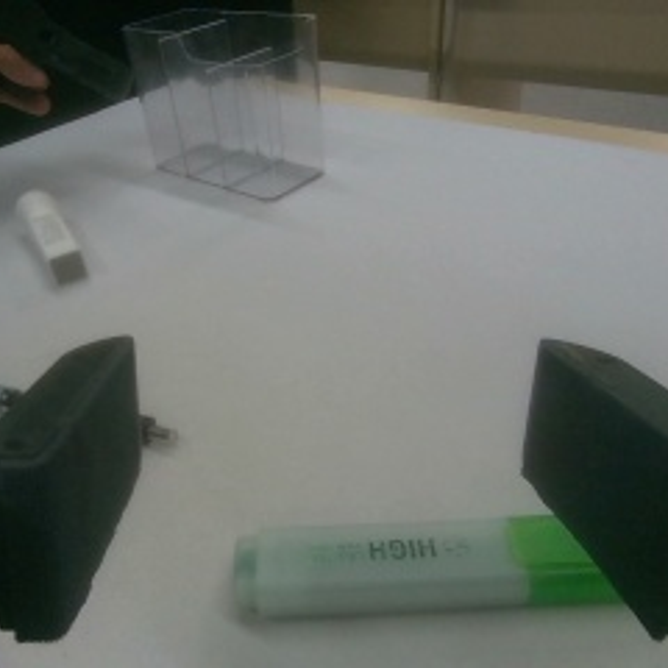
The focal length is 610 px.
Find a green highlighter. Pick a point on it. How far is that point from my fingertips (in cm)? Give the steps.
Where the fingertips would meet: at (325, 369), depth ≈ 11.2 cm
Green highlighter: at (363, 569), depth ≈ 16.8 cm
Forward = object depth − fingertip depth = 16.8 − 11.2 = 5.6 cm
Right of the fingertips ≈ 1.5 cm
Down from the fingertips ≈ 5.9 cm
Total distance = √(forward² + right² + down²) = √(5.6² + 1.5² + 5.9²) = 8.3 cm
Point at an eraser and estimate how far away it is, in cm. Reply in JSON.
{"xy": [54, 240], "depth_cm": 34.3}
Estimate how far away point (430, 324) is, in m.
0.278
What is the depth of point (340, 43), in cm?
190.0
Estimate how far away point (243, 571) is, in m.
0.174
